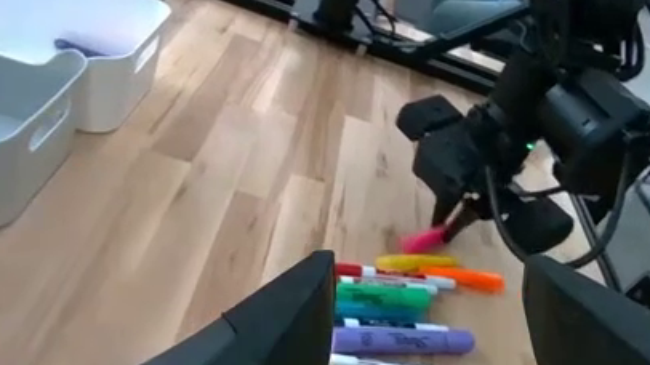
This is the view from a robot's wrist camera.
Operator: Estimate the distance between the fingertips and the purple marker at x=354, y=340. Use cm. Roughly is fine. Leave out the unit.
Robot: 28
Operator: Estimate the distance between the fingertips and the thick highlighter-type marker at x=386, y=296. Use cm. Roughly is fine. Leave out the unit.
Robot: 32
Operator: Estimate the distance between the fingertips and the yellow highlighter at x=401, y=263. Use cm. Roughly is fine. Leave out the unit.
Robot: 36
